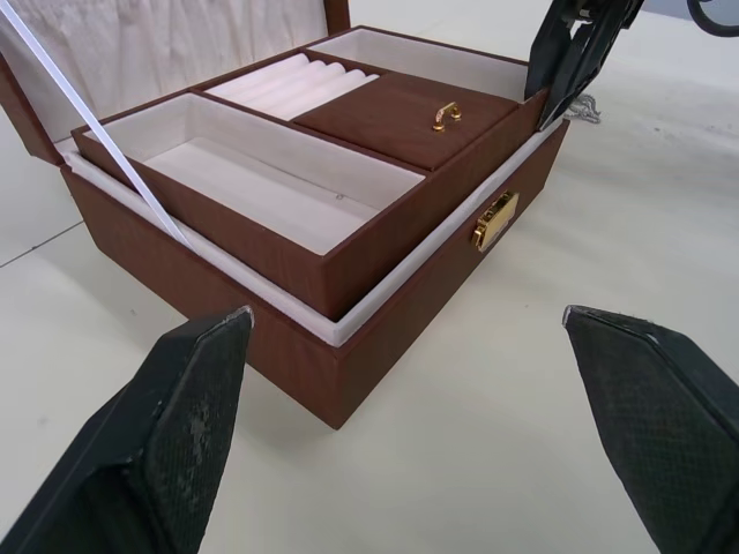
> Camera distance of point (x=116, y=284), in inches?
Looks like 9.3 in.
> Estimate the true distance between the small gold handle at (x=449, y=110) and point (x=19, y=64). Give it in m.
Just about 0.206 m.
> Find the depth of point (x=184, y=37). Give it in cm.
I'd say 25.4 cm.
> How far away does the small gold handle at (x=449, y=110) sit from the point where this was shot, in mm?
Looks like 249 mm.
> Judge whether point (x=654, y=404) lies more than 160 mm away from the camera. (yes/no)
No
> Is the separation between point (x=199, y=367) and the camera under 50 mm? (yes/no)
No
